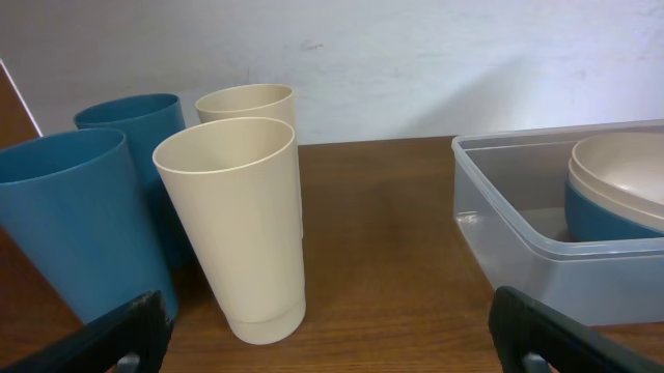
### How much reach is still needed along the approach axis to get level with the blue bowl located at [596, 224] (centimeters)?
17.8

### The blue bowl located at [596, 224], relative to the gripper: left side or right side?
right

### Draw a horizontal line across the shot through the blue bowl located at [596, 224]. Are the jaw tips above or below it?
below

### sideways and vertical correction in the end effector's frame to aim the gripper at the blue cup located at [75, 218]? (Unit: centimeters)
16.2 to the left, 3.8 down

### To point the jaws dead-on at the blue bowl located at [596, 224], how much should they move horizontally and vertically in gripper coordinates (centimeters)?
23.1 to the right, 8.5 down

